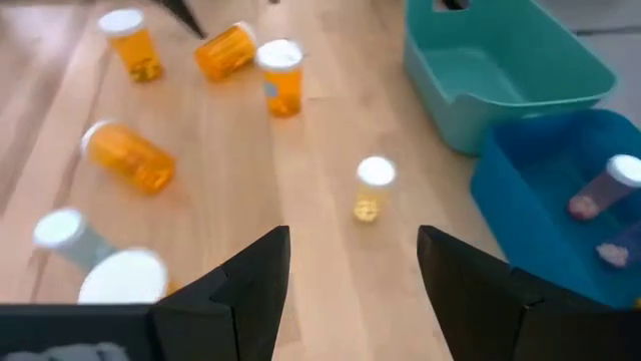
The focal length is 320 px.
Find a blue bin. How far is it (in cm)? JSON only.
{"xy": [548, 151], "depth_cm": 30.4}
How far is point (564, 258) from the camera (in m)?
0.200
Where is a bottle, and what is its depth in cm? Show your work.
Pixel: (114, 146)
Endpoints: (117, 174), (139, 137)
Apparent size = √((139 − 117)² + (174 − 137)²) = 43 px
Physical size ≈ 3.7 cm
Distance = focal length × physical size ÷ apparent size = 320 × 3.7 ÷ 43 = 27.5 cm
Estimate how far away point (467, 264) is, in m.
0.075
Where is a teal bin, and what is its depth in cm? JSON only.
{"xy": [499, 65], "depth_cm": 40.0}
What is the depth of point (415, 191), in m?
0.300
